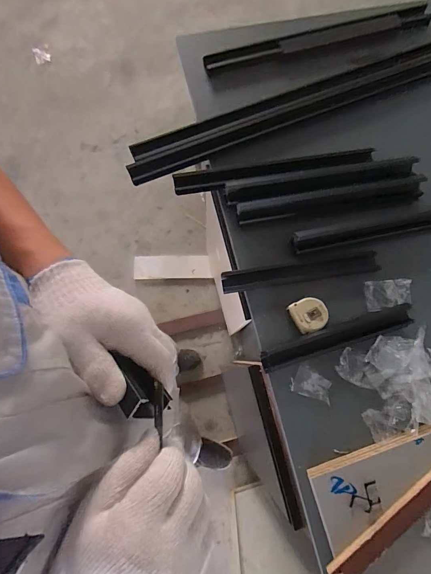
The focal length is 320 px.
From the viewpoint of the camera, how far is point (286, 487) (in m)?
0.668

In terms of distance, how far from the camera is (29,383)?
0.714ft

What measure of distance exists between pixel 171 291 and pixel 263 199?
870mm

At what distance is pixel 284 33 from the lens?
759 millimetres

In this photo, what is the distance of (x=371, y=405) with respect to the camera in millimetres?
568

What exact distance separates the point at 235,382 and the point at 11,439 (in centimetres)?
116.4

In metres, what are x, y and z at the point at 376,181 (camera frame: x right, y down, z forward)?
(0.336, -0.215, 0.640)

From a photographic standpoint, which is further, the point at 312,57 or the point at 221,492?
the point at 221,492

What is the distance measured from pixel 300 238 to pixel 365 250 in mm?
144

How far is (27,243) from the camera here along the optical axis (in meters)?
0.312

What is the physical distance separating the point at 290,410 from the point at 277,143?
55.1cm

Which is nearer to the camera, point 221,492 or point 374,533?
point 374,533

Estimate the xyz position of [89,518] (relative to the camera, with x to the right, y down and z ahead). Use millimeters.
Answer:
(-88, 166, 232)

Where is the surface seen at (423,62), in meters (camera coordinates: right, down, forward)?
(0.498, -0.529, 0.738)

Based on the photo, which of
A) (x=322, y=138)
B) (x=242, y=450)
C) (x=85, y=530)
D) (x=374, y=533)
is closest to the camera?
(x=85, y=530)

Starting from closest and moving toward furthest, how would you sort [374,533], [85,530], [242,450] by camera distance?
[85,530] → [374,533] → [242,450]

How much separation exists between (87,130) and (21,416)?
5.867 feet

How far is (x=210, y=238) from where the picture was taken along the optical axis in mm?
1448

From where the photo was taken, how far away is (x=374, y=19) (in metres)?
0.764

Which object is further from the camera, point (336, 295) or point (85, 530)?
point (336, 295)

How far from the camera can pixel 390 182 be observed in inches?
25.19

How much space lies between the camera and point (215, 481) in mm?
1262

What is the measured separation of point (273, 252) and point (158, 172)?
0.951 feet
